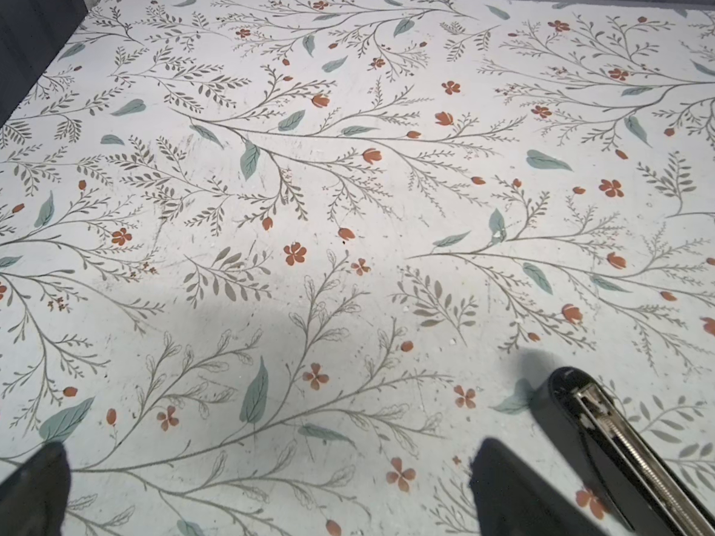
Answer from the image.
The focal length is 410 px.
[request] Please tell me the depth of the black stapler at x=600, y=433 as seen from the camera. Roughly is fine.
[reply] ~0.23 m.
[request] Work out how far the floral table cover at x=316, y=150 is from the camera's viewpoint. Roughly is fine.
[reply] ~0.33 m.
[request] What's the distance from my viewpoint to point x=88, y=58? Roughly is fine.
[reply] ~0.35 m.
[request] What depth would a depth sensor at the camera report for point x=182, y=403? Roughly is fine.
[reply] ~0.23 m.
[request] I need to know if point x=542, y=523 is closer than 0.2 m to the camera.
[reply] Yes.
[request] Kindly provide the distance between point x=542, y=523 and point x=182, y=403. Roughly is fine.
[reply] ~0.20 m.
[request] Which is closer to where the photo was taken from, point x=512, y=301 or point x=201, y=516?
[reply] Point x=201, y=516.
